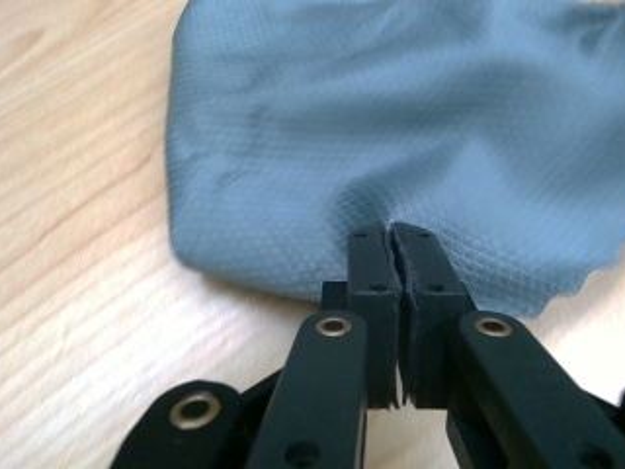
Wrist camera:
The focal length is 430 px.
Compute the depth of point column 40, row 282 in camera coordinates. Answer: Approximately 14.7 cm.
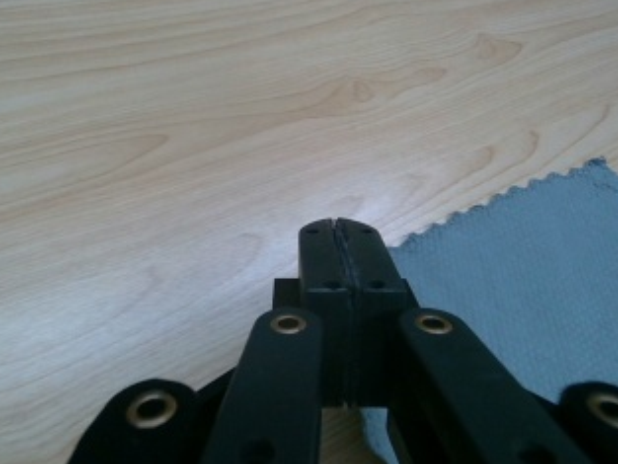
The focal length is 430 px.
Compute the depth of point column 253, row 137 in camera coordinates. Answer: Approximately 20.2 cm.
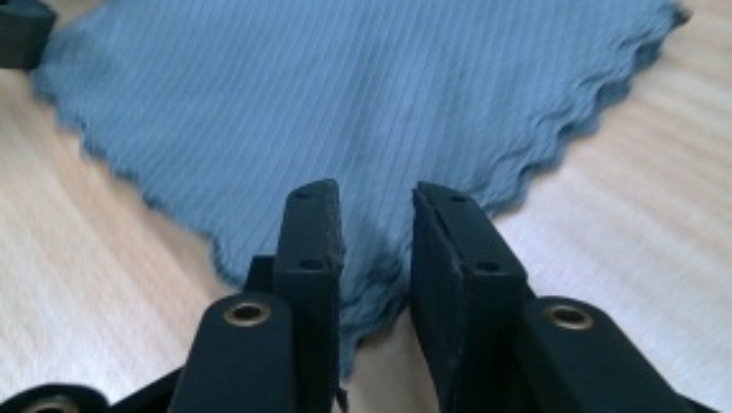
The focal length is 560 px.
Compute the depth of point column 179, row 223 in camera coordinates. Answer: Approximately 12.7 cm.
